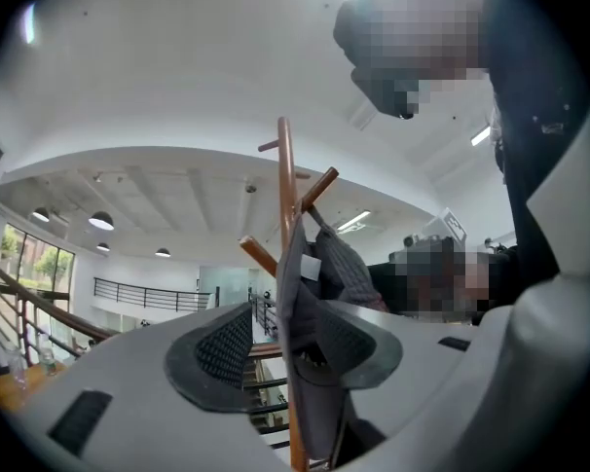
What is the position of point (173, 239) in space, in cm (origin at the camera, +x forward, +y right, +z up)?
(467.5, -468.3, -18.7)

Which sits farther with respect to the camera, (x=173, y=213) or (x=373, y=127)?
(x=173, y=213)

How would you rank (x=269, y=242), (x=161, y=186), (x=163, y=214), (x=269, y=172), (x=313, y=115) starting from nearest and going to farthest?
1. (x=269, y=172)
2. (x=313, y=115)
3. (x=161, y=186)
4. (x=163, y=214)
5. (x=269, y=242)

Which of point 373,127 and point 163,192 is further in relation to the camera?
point 163,192

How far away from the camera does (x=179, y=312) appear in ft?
13.673

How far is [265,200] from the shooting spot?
366.3 cm

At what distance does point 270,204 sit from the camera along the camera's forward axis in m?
3.842

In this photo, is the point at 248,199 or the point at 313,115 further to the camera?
the point at 248,199

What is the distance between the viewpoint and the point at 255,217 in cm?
448.0

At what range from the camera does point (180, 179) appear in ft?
8.317

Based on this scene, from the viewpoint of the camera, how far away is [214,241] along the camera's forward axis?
215.07 inches

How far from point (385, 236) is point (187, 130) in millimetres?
5082

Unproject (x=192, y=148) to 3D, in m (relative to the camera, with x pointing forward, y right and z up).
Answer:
(0.682, -0.614, 0.526)

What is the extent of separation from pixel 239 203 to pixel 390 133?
366.1 cm

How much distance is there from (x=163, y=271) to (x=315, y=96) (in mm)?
6761

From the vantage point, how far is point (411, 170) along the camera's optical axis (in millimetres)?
2067

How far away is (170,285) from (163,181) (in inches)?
158.67

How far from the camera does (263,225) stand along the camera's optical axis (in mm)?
5062

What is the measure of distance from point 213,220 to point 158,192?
194.3 centimetres

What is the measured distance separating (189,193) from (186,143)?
9.996 feet

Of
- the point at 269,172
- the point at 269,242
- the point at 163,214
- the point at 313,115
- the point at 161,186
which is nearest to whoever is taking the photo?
the point at 269,172

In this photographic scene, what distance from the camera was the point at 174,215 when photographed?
12.533 feet

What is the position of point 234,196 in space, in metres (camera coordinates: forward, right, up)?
(3.365, -1.499, 0.984)
